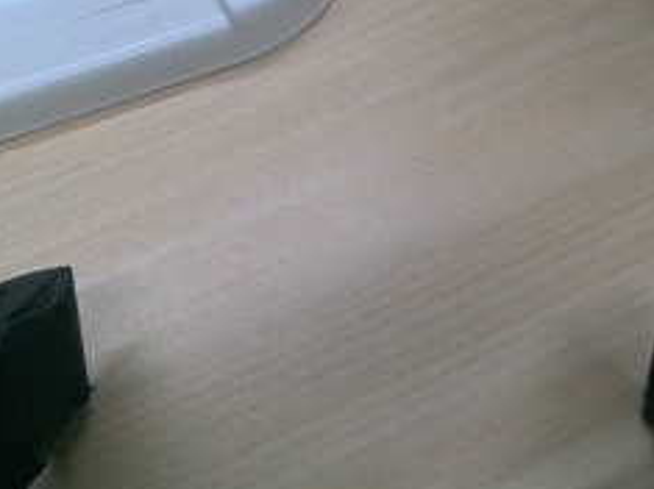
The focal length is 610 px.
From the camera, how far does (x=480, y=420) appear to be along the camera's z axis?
0.319ft

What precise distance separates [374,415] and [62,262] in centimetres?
6.2

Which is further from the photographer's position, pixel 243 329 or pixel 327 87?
pixel 327 87

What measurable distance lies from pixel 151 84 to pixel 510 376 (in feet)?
0.30

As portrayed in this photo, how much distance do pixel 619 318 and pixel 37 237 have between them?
4.17 inches

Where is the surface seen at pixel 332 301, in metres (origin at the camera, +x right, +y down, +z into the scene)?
(0.001, 0.010, 0.106)

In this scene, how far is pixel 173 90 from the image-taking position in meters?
0.13

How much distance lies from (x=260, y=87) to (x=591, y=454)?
93mm

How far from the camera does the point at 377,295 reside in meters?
0.11

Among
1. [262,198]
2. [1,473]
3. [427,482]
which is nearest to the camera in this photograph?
[1,473]

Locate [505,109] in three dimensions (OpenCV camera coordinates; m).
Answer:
(0.037, -0.028, 0.127)

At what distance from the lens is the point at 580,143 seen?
0.12 metres

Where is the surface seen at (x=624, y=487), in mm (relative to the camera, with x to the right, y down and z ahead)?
(46, 38, 93)

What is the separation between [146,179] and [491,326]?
70 millimetres

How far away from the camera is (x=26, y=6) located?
127 mm

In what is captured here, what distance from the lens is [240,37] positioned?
127mm

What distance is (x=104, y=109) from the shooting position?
0.12 metres

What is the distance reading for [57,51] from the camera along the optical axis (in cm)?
12.0

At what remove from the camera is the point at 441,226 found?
11.4 cm

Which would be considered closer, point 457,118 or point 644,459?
point 644,459

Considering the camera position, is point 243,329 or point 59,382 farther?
point 243,329

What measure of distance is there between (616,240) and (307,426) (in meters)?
0.07

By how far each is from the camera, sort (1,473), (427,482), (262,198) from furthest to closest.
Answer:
(262,198)
(427,482)
(1,473)
